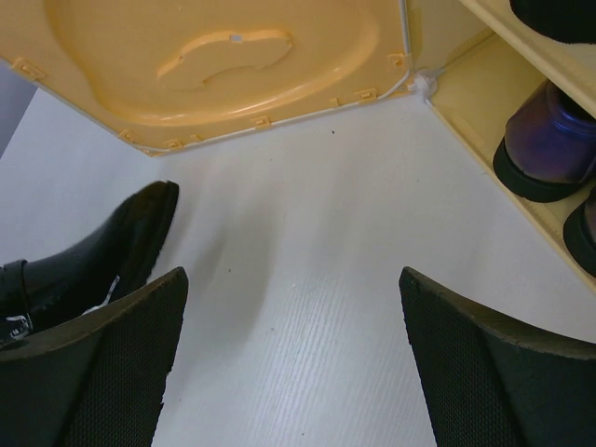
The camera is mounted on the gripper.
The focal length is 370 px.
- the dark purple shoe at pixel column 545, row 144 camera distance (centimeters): 25
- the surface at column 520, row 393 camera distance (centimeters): 7
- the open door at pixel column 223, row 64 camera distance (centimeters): 35
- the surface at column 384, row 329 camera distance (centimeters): 33
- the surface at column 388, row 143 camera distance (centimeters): 38
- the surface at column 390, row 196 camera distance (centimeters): 36
